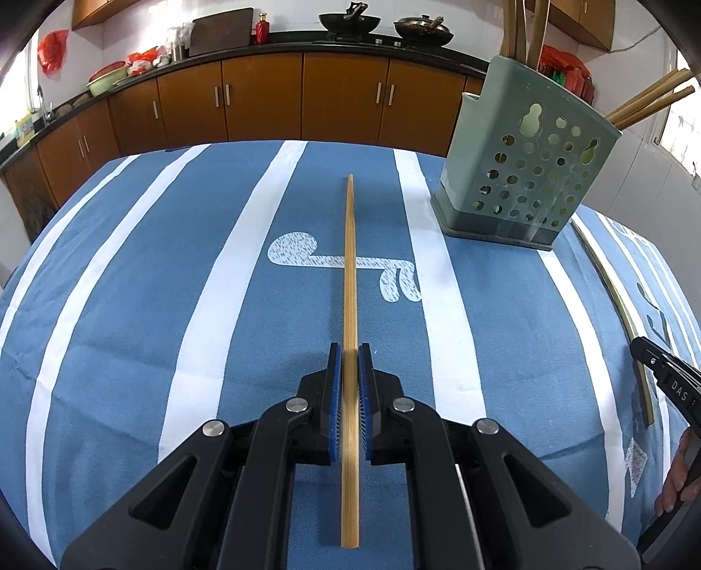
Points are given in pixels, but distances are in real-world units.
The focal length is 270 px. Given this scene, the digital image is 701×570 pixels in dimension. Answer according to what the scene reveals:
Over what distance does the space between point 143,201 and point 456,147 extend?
11.30 inches

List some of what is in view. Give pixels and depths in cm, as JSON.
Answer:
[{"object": "green perforated utensil holder", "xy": [526, 176], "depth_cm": 15.4}, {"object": "bamboo chopstick", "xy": [349, 272], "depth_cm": 15.9}, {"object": "striped tablecloth", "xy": [175, 263], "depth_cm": 15.6}]

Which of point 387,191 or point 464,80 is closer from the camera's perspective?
point 387,191

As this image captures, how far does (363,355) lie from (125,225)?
9.23 inches

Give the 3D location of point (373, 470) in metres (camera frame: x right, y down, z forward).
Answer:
(0.010, 0.079, 0.096)

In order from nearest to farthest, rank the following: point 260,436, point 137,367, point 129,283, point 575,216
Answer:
point 260,436 < point 137,367 < point 129,283 < point 575,216

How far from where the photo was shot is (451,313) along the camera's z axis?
15.3cm

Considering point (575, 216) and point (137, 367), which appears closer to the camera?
point (137, 367)

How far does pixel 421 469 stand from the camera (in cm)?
4.9

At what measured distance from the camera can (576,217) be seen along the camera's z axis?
280 mm

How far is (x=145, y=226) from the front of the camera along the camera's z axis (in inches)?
7.00

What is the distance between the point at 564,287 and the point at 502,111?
6.10 inches

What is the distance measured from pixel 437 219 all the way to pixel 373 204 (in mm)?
55

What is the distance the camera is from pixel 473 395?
12.1cm

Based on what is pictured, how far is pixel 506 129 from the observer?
5.03 inches

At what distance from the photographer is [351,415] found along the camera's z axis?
105 mm

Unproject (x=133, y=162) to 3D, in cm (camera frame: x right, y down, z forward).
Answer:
(-30.5, -17.2, 26.0)

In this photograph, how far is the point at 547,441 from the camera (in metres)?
0.101
